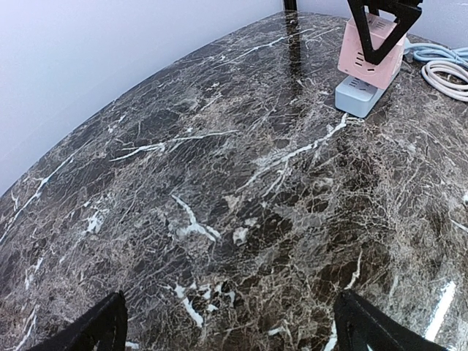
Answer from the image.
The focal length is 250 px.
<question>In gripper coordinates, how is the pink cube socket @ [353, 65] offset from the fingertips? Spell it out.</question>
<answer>Right thirteen centimetres, then up ten centimetres, then forward nineteen centimetres.</answer>
